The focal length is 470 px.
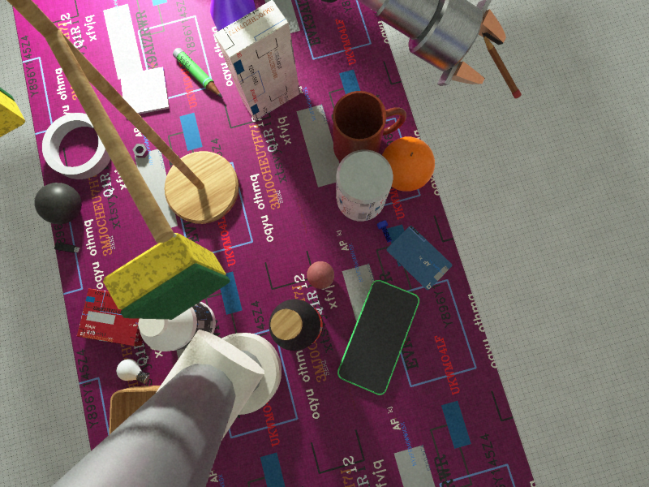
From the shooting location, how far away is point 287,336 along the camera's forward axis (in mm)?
463

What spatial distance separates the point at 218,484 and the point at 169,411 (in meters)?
0.45

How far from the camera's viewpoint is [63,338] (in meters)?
1.49

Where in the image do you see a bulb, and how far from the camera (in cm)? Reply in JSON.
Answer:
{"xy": [131, 372], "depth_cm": 66.3}

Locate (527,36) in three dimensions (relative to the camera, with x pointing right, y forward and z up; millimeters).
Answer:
(698, 1626, 711)

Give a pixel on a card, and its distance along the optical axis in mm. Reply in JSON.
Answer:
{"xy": [419, 257], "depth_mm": 704}

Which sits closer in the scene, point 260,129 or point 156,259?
point 156,259

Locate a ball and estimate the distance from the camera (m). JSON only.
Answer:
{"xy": [320, 274], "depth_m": 0.664}

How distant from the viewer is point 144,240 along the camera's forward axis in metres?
0.72

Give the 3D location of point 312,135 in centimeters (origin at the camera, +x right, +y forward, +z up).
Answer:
(-1.8, 74.3, 17.0)

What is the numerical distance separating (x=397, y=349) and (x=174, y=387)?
1.290 feet

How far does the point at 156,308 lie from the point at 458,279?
47.7 centimetres

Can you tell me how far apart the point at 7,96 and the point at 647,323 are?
1.68 m

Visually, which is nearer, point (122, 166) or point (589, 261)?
point (122, 166)

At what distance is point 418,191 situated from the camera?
0.72 m

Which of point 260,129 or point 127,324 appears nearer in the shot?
point 127,324

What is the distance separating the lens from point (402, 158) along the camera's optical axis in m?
0.66

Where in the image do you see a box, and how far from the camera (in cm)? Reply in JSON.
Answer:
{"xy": [107, 321], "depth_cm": 67.4}

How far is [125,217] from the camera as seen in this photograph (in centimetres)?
72.8

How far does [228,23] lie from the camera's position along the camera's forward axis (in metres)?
0.62

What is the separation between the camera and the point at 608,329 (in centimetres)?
145.0
